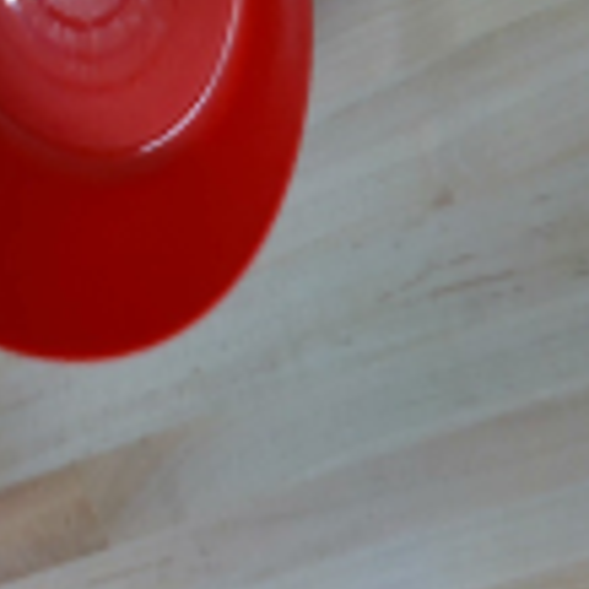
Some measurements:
The distance from the camera to point (397, 40) is 7.5 inches.
From where the picture was taken, point (132, 391) is about 9.5 inches away.
Along the camera's viewing axis, point (359, 40) is 7.5 inches out.
From point (191, 413) to point (478, 2) it is 5.6 inches.
Point (191, 413) sits 9.7 inches from the camera.
In the comparison between point (559, 78) and point (148, 429), the closer to the camera is point (559, 78).
